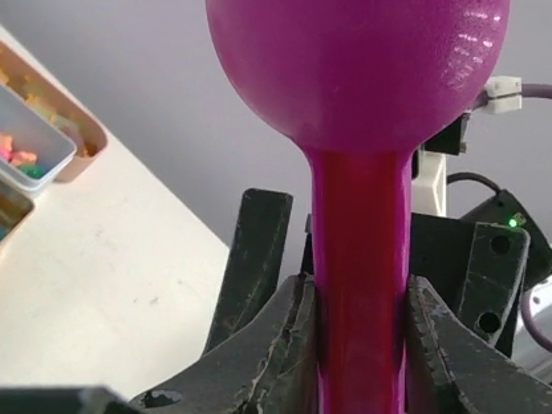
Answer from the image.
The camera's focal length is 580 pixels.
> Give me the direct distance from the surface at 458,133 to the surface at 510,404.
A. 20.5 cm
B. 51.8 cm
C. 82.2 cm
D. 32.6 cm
A
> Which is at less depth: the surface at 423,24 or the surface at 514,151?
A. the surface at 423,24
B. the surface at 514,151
A
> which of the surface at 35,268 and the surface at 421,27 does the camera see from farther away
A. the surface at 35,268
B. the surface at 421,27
A
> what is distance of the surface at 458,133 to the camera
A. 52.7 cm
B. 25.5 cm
B
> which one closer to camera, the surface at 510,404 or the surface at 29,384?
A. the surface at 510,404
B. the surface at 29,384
A
